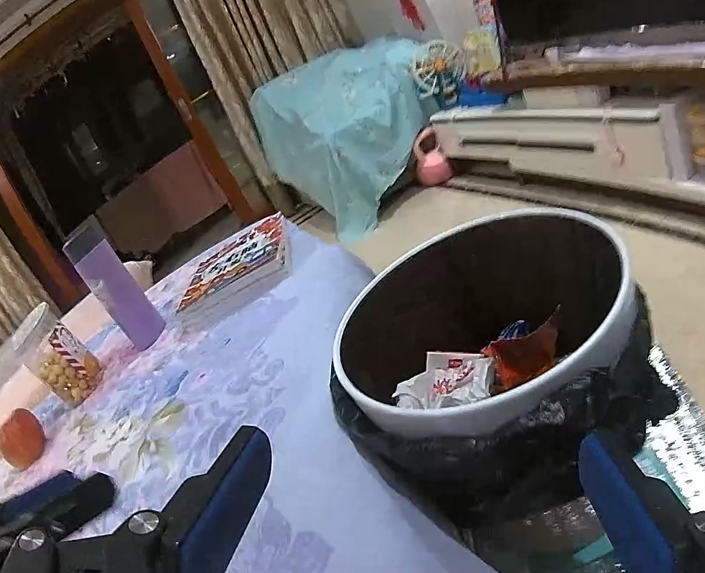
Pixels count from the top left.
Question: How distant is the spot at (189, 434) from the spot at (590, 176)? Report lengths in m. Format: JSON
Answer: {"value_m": 1.329}

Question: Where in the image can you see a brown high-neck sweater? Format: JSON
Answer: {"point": null}

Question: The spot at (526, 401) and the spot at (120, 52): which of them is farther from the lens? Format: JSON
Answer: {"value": "spot at (120, 52)"}

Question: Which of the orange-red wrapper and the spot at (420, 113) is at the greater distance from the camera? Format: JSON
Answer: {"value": "spot at (420, 113)"}

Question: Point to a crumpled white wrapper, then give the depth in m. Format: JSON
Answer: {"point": [449, 383], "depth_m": 0.293}

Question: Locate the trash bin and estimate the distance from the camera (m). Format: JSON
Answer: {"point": [556, 375], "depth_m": 0.182}

